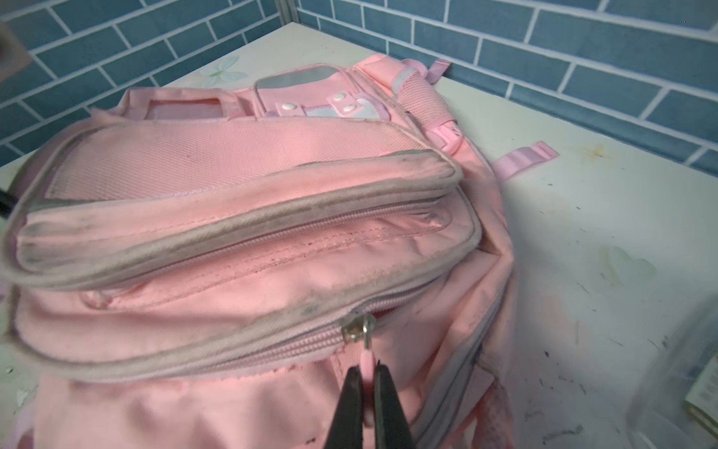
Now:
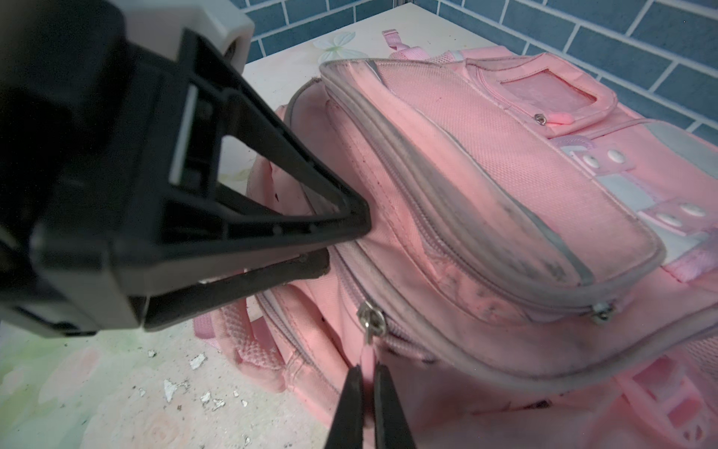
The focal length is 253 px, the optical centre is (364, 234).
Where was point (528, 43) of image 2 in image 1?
[387, 41]
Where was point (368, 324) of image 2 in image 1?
moved
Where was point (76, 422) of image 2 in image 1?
out of view
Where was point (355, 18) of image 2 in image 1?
[247, 43]
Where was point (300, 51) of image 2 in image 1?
[187, 81]
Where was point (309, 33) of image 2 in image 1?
[202, 63]
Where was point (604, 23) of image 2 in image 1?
[428, 15]
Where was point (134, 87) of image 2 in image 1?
out of view
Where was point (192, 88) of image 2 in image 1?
out of view
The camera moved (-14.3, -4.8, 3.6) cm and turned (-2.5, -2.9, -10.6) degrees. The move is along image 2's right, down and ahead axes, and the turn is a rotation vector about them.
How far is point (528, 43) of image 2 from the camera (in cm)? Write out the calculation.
In image 1: (387, 41)
Lens distortion: small, but non-square pixels can throw off triangulation
Depth by eye ≈ 42.4 cm
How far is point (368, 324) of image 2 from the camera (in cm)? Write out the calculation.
In image 1: it moved, so can't triangulate
Depth by eye ≈ 10.1 cm
